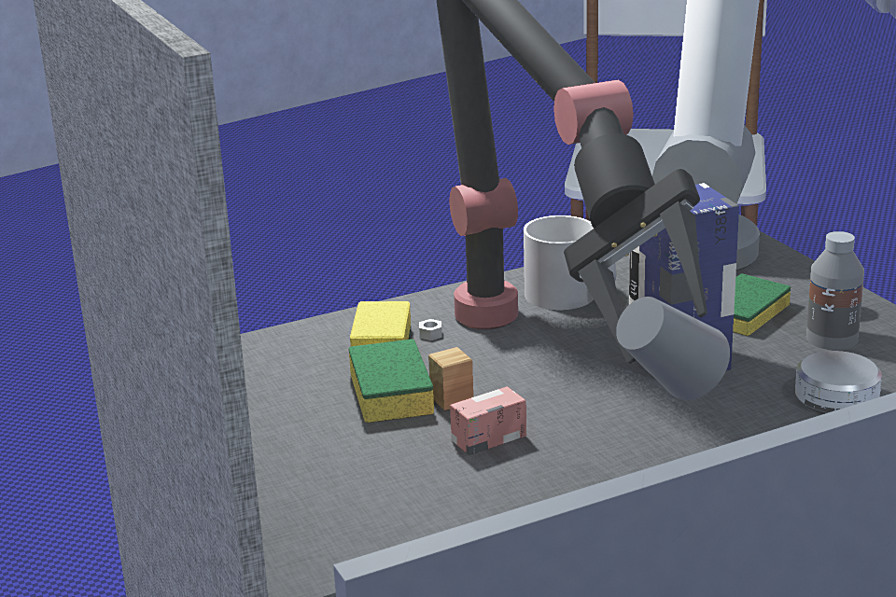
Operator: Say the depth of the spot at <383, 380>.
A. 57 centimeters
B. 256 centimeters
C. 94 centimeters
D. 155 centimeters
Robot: D
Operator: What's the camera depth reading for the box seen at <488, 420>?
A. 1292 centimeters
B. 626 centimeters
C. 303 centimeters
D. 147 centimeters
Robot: D
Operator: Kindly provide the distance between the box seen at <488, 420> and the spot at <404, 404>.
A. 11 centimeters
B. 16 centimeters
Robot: A
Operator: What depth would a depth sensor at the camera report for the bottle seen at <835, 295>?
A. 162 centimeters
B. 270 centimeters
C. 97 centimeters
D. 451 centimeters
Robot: A
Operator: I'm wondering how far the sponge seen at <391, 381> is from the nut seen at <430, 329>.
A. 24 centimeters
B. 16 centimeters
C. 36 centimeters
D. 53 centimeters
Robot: B
